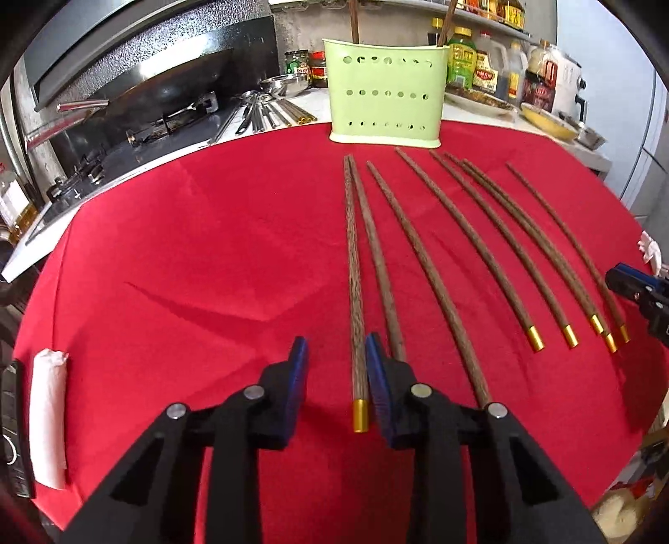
Q1. does the red cloth at (188, 251) sit closer to the lens than the light green perforated holder at (387, 92) does
A1. Yes

Q2. Estimate the real-world distance between the point at (256, 406) and the point at (301, 291). Measure in millimeters. Reply in plain English.
A2. I get 90 millimetres.

Q3. If I'm looking through this camera, how far away is the stove at (154, 145), in millimeters? Reply in plain English.
A3. The stove at (154, 145) sits about 389 millimetres away.

Q4. how much behind the point at (256, 406) is the point at (387, 232)
Measure in millimeters. Reply in plain English.
A4. Estimated 110 millimetres.

Q5. Work out how far the point at (522, 138) is from the camera's viewpoint. Measure in millimeters. Reply in plain English.
A5. It's about 323 millimetres away.

Q6. The point at (176, 343) closer than 57 millimetres to the lens?
A6. No

Q7. How much extra depth does the point at (301, 291) have over the point at (466, 399), in millimeters? Reply in plain English.
A7. Depth difference is 47 millimetres.

